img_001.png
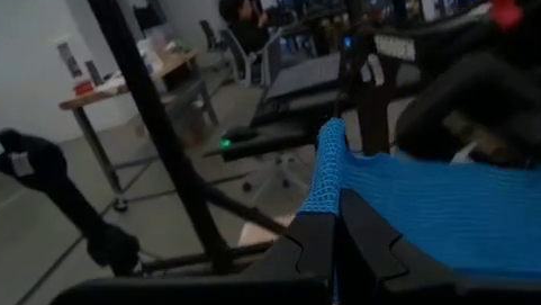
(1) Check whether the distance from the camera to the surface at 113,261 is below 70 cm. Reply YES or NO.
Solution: NO
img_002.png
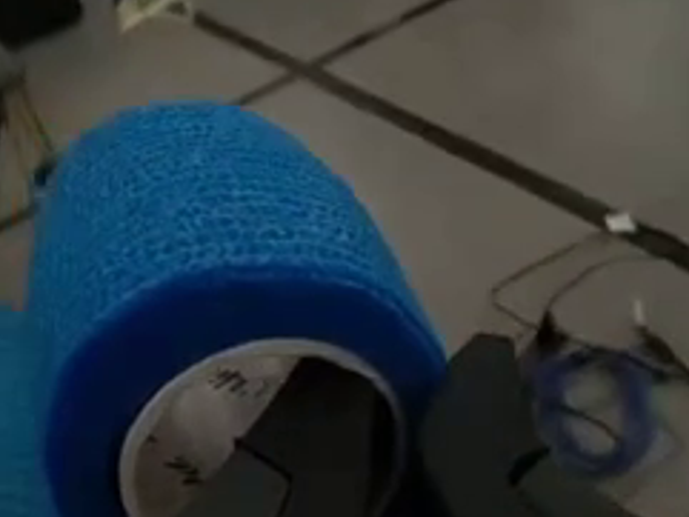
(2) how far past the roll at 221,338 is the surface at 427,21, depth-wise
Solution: 310 cm
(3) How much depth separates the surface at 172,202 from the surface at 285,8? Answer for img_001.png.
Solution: 128 cm
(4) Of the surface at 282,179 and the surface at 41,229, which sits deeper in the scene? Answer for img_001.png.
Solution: The surface at 41,229
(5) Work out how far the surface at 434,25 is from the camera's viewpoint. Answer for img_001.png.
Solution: 30 cm
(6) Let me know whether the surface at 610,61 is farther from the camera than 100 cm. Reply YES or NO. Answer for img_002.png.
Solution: YES
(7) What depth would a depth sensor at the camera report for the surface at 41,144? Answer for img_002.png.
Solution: 131 cm
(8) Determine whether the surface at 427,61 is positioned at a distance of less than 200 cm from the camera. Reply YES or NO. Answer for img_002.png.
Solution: NO
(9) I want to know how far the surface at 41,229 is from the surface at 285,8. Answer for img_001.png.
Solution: 344 cm
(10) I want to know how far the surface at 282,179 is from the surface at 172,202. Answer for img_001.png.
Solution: 102 cm
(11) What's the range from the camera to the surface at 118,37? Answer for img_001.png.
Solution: 61 cm
